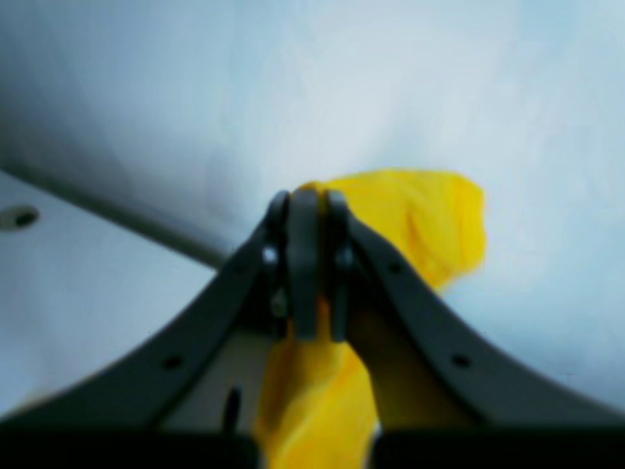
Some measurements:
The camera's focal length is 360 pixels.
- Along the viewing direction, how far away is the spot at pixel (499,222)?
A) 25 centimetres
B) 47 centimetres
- B
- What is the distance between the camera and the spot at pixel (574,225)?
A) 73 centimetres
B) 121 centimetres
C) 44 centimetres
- C
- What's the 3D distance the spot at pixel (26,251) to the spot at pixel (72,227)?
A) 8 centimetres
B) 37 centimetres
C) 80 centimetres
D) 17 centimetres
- A
